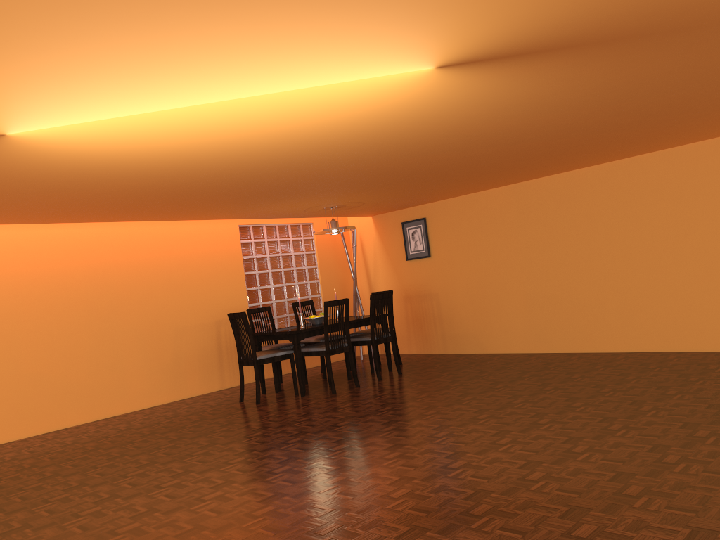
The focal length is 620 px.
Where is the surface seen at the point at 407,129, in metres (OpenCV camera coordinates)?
(0.26, -0.76, 3.37)

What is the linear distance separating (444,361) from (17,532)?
437 centimetres

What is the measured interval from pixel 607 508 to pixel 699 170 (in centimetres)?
376

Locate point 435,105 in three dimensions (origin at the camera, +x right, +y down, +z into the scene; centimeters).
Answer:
(36, -78, 295)

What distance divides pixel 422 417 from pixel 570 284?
258cm

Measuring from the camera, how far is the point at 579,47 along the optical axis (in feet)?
7.81

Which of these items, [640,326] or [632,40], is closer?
[632,40]

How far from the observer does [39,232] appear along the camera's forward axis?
5.38m

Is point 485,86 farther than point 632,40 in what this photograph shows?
Yes

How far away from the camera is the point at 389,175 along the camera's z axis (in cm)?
479

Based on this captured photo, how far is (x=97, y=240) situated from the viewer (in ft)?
18.8

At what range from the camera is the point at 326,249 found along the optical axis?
7.69 meters

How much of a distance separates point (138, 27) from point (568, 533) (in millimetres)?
2082

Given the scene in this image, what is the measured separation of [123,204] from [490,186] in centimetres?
350

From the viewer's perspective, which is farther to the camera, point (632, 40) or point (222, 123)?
point (222, 123)

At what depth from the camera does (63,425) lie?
5.35m

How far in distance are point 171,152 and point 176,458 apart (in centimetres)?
186

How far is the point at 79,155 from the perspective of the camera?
3044mm

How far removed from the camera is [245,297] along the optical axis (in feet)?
22.3

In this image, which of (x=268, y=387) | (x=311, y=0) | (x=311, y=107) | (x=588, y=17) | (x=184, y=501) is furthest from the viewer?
(x=268, y=387)

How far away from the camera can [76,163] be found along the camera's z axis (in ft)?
10.5

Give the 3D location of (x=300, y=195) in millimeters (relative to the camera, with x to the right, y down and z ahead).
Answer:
(-502, -626, 5263)

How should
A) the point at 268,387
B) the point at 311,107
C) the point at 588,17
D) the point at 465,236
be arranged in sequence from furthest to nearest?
the point at 465,236, the point at 268,387, the point at 311,107, the point at 588,17
